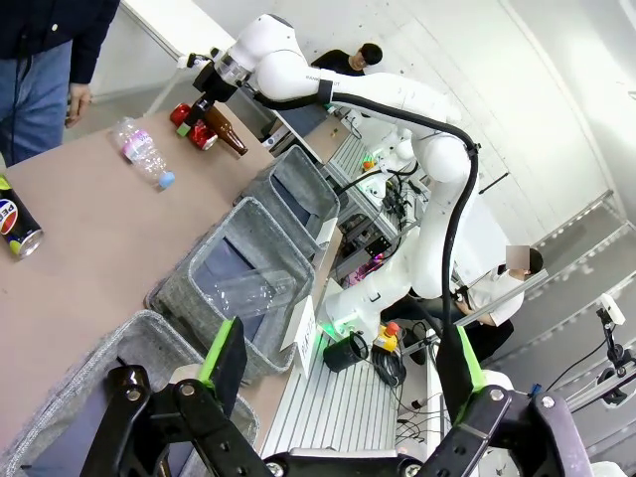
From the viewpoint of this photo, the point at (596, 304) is 2.3 m away.
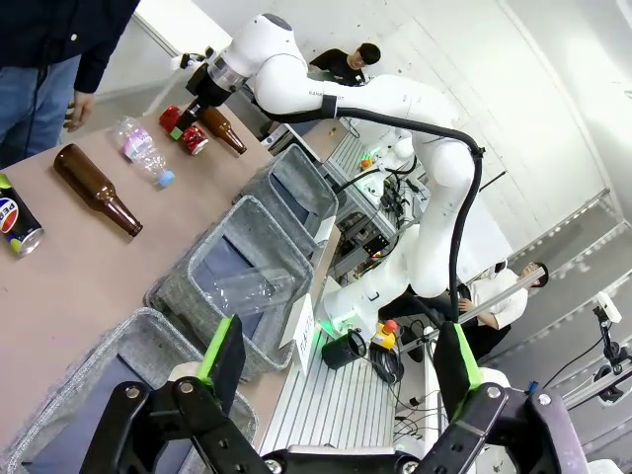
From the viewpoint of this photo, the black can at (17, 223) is 0.3 m away.
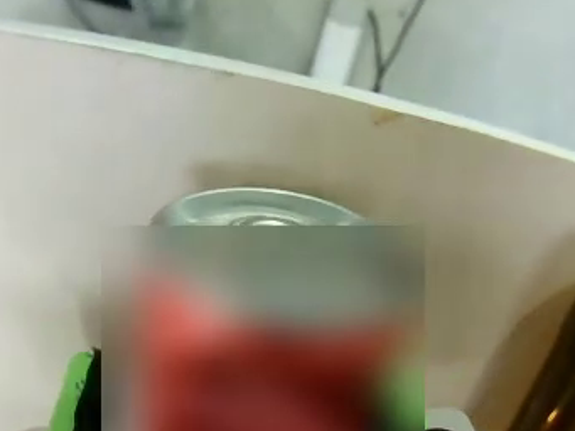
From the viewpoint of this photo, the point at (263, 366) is 0.1 m away.
